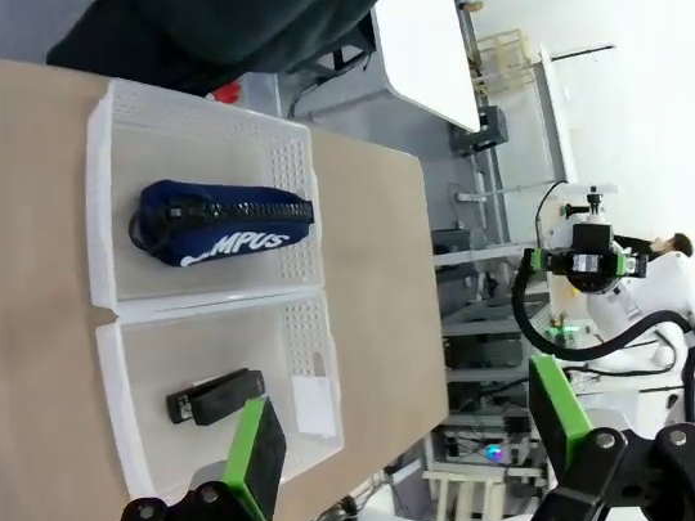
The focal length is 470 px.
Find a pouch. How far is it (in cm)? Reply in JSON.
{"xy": [227, 223], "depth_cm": 43.0}
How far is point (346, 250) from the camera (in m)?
0.758
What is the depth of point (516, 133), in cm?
363.8
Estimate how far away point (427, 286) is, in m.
0.995
